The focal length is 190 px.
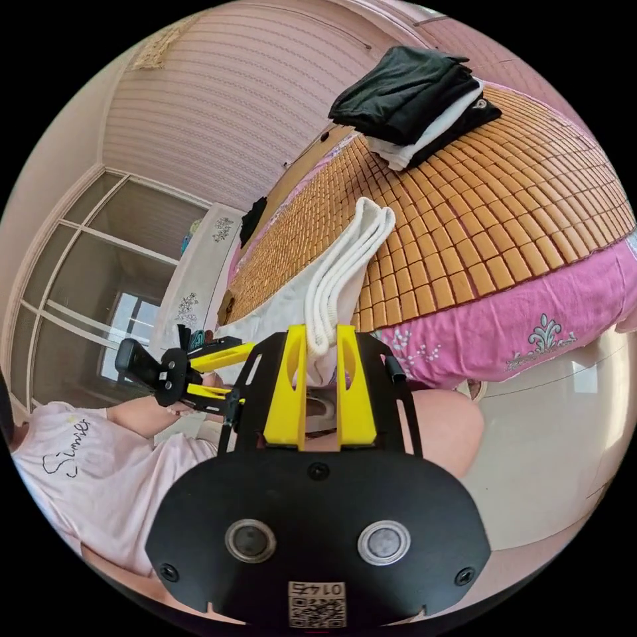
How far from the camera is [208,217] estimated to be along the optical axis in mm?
1669

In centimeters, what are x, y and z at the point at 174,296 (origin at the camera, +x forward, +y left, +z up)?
(134.7, 128.1, 24.9)

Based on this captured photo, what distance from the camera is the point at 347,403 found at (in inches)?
2.73

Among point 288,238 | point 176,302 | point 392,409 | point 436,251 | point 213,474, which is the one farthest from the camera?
point 176,302

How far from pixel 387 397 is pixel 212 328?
1682 millimetres

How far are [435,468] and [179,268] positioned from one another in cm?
200.9

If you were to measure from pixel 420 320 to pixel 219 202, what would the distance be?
2538 millimetres

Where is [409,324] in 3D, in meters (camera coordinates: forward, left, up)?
(0.220, -0.112, 0.001)

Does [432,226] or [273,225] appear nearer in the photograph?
[432,226]

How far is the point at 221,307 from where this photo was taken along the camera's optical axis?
124.8cm

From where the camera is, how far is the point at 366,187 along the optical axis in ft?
1.201

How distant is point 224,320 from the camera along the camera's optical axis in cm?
112.1

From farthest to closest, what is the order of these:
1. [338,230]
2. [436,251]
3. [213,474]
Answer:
[338,230]
[436,251]
[213,474]

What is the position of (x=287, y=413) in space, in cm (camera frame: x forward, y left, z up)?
(6.7, 1.3, -3.4)

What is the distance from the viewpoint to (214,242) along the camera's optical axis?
5.428 feet

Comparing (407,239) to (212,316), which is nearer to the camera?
(407,239)

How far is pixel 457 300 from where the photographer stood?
0.174m

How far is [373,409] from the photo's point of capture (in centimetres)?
6.7

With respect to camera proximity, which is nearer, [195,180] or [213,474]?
[213,474]

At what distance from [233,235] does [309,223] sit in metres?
1.671

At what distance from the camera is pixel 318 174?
2.240 feet

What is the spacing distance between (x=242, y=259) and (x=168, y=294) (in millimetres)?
756

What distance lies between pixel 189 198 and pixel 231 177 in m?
0.640
